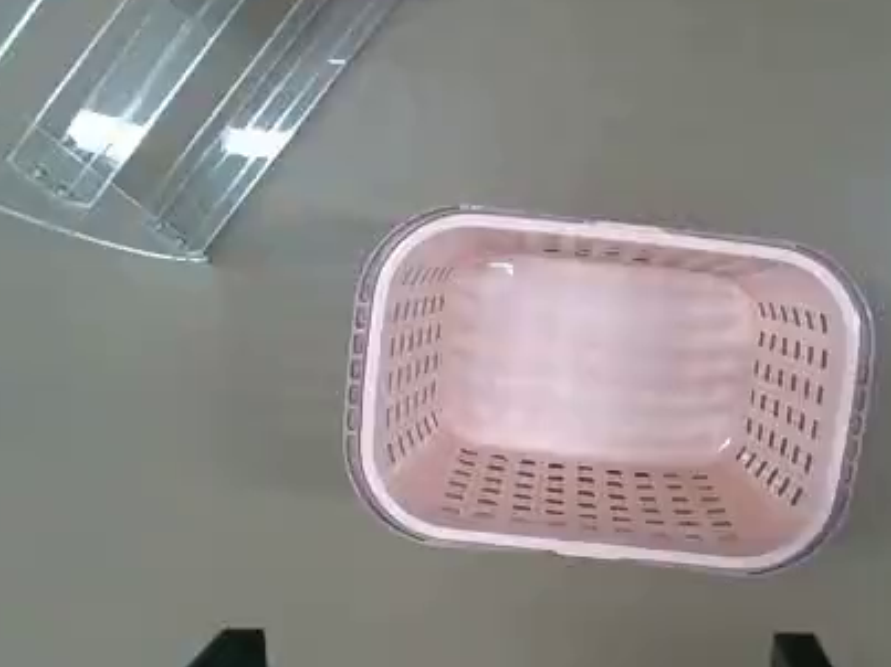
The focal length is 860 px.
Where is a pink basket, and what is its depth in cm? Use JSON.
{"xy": [589, 389], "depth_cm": 66.7}
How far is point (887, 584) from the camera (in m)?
0.699
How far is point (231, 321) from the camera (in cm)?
66.0
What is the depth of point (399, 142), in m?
0.645
